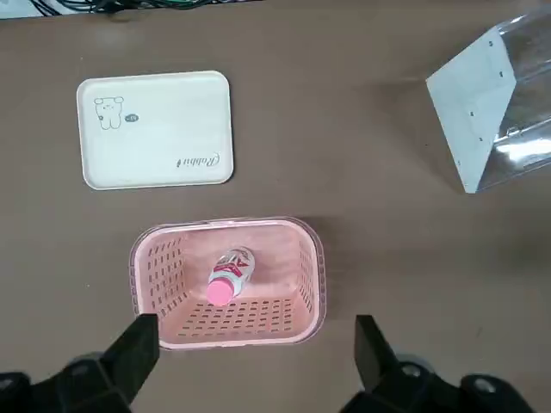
What is the lateral distance, with direction, from the gripper tips to the small bottle near x=232, y=274? A rough figure will do.

left by 66 millimeters

How far forward along the gripper's pointing direction does the small bottle near x=232, y=274 sit relative to the gripper's fingertips? A rough figure will do.

approx. 342 millimeters

